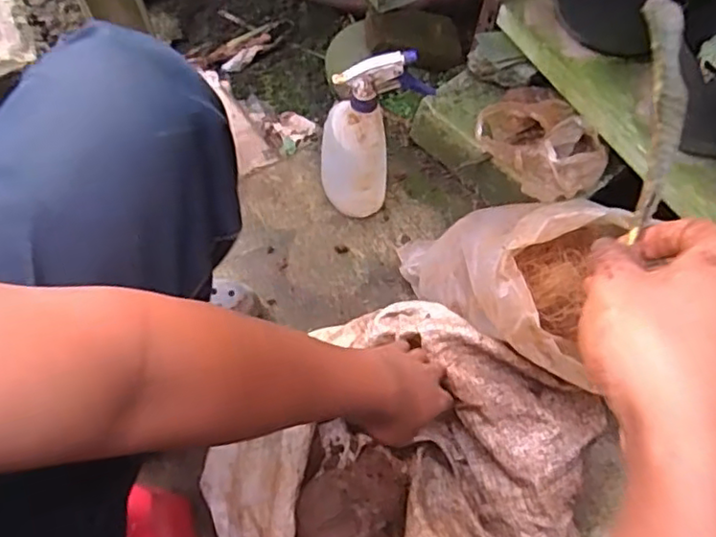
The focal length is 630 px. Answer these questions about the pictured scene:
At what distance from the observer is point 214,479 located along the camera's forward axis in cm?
67.7

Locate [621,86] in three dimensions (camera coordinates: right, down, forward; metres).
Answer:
(0.331, -0.228, 0.787)

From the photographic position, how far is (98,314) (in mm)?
302

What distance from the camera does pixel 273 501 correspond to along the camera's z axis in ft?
2.00

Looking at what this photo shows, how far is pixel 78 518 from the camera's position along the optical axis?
41.9cm

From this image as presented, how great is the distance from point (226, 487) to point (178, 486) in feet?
0.30

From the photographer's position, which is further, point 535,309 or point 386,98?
point 386,98

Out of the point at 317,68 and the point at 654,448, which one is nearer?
the point at 654,448

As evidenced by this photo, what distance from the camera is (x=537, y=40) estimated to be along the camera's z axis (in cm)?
85.2

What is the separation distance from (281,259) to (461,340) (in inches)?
11.90

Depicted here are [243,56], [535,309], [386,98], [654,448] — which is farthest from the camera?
[243,56]

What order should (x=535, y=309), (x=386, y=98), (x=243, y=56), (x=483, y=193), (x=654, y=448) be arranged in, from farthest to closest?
1. (x=243, y=56)
2. (x=386, y=98)
3. (x=483, y=193)
4. (x=535, y=309)
5. (x=654, y=448)

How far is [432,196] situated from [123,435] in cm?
66.4

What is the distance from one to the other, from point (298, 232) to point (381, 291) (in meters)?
0.14

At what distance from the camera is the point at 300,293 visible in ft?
2.72

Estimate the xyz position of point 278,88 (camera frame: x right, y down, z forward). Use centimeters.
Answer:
(-14.0, -31.6, 110.2)

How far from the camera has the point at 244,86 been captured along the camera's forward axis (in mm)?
1105

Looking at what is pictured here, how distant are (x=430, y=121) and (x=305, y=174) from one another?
0.20m

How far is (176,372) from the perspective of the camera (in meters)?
0.32

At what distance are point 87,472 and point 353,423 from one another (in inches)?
13.81

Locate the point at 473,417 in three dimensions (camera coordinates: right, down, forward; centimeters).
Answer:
(12.1, 15.5, 65.2)

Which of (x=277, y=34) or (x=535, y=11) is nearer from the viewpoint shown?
(x=535, y=11)

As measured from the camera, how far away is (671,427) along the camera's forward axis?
217mm
